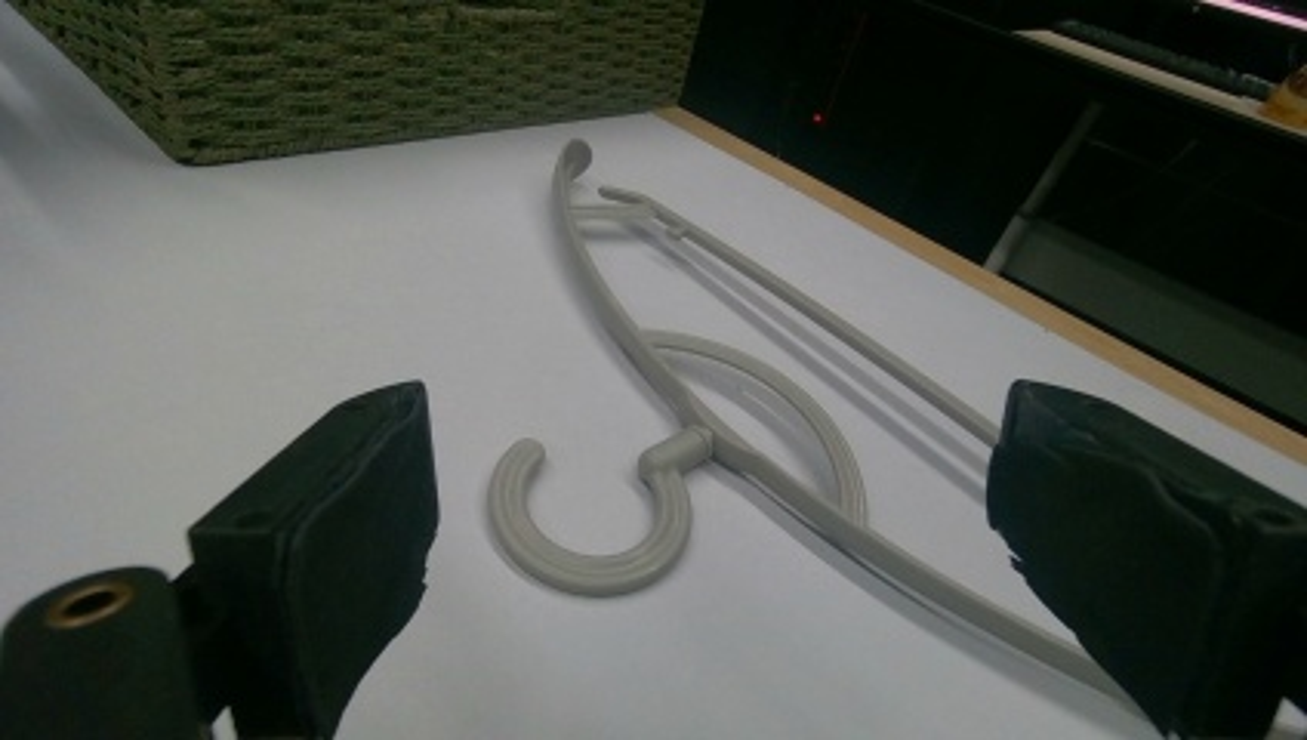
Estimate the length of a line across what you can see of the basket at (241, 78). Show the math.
Real span: about 37.9 cm
Edge pixels: (97, 81), (682, 81)
Span in pixels = 682 - 97 = 585 px
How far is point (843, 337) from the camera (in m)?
0.34
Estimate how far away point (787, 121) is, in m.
2.04
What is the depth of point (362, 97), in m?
0.36
